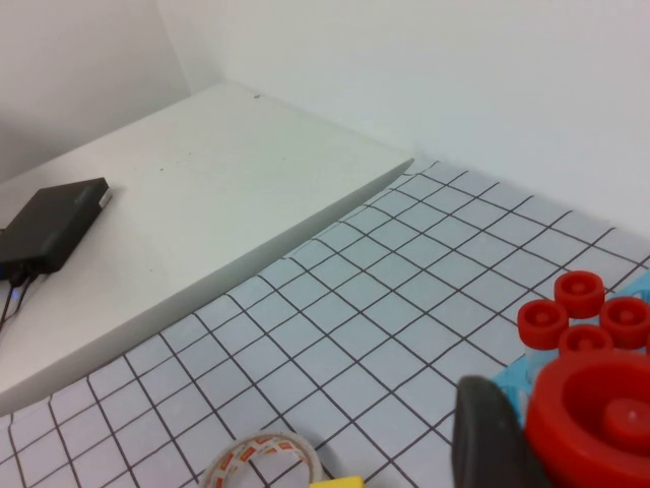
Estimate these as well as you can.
Say the depth of the spot at (400,191). Answer in centimeters.
74.6

For the log: distance between the spot at (400,191) and the spot at (37,347) (centimeters)?
45.2

Next, the distance between the spot at (585,40) and the spot at (52,399). Answer in centimeters.
59.7

I need to know which of the spot at (129,102) and the spot at (618,31) is farther from the camera.
spot at (129,102)

How far from the camera would you say the spot at (585,40) is (centimeters)?
52.9

